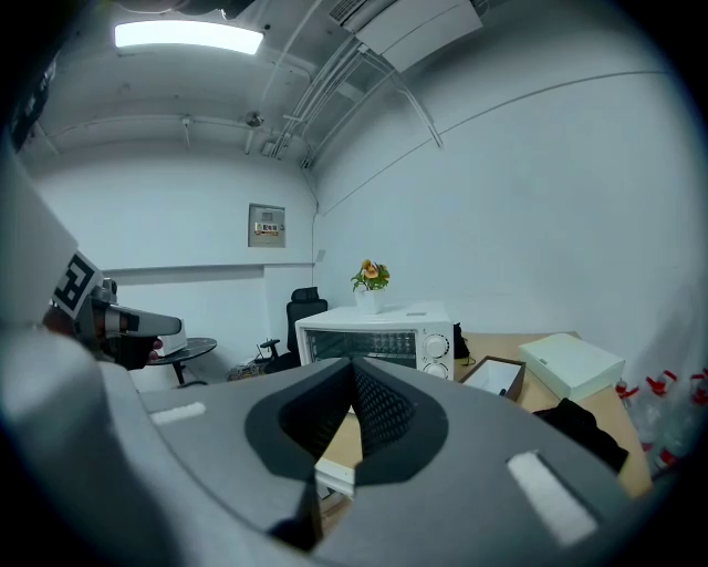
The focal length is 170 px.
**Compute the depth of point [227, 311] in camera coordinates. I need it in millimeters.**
1543 millimeters

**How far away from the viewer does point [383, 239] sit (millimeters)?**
1406 millimeters

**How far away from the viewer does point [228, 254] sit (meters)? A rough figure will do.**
1.53 meters

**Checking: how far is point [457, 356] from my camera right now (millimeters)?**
615 millimeters

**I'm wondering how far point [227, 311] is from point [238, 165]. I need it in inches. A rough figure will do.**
69 inches

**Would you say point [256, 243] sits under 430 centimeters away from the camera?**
Yep

